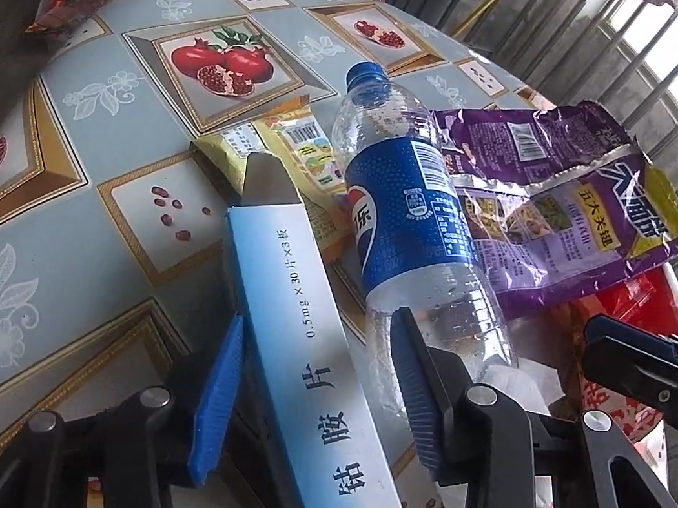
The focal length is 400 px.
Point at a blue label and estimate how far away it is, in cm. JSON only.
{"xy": [408, 218], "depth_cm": 18.4}
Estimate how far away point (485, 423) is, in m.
0.068
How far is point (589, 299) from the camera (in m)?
0.243
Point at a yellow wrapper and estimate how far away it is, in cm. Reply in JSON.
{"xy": [293, 137], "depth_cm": 24.9}
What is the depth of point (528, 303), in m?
0.210
